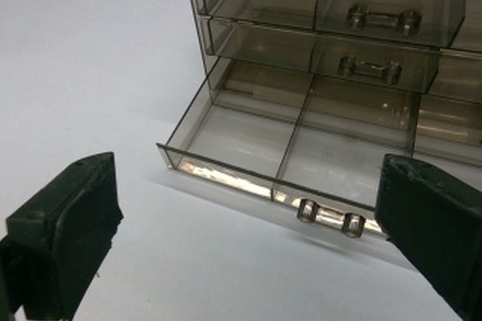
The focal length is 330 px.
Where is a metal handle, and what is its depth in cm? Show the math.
Location: (402, 21)
Edges: (347, 17), (418, 24)
Span in the image = √((418 − 347)² + (24 − 17)²) = 71 px
Actual span ≈ 3.6 cm
Distance from the camera = focal length × actual span / span in the image = 330 × 3.6 / 71 = 16.7 cm
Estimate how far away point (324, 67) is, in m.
0.211
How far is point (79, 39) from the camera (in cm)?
35.8
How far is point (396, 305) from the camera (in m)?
0.166
